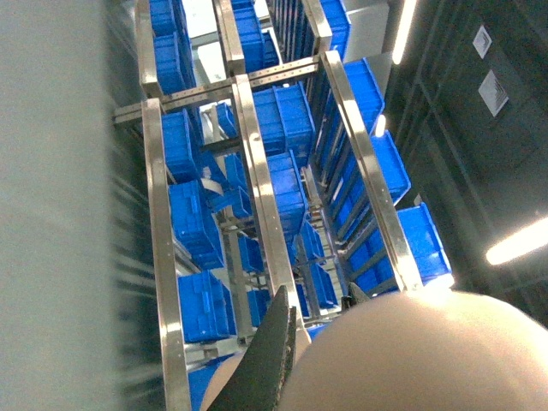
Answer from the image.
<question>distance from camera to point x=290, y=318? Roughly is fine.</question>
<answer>About 0.1 meters</answer>
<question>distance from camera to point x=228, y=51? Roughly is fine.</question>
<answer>About 2.0 meters</answer>
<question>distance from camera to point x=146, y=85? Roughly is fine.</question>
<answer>About 2.1 meters</answer>
